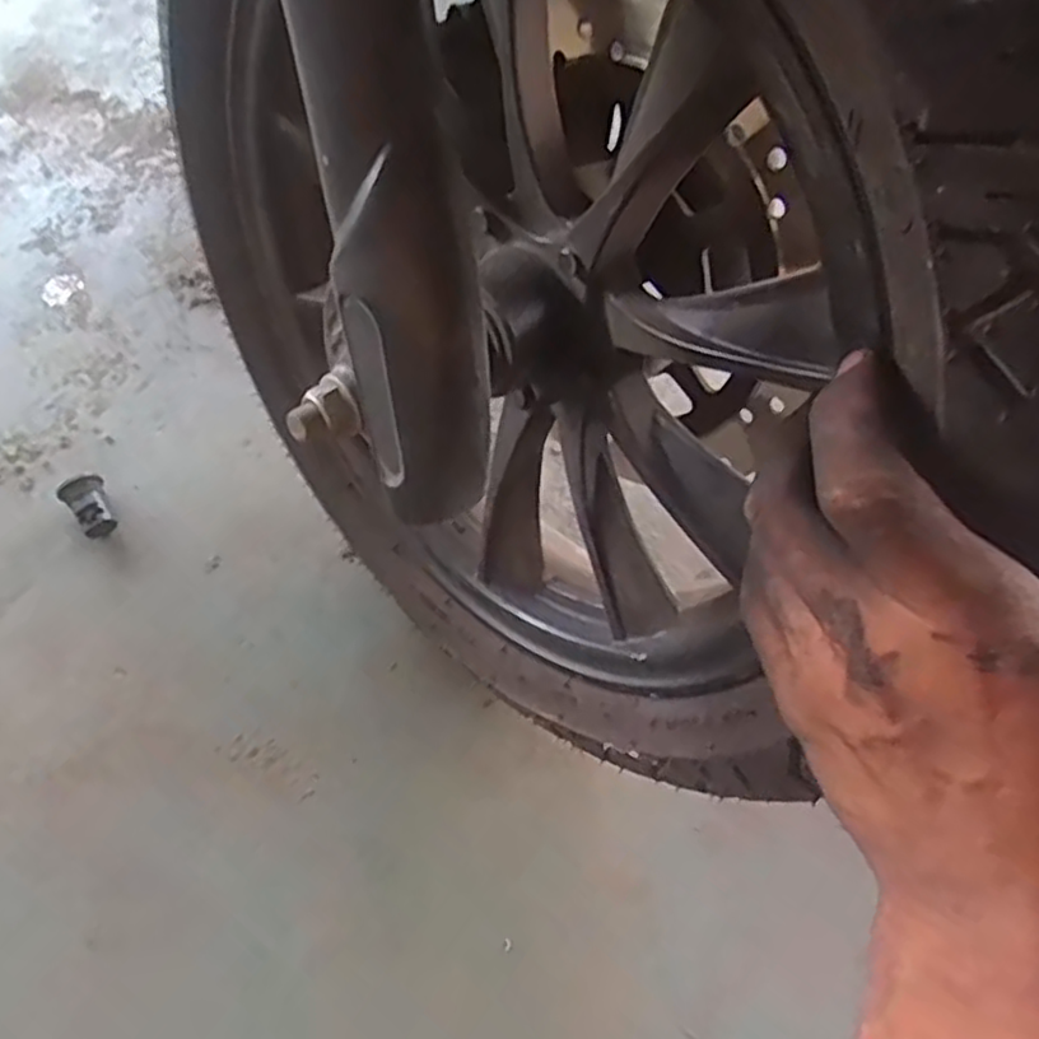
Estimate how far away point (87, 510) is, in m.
0.525
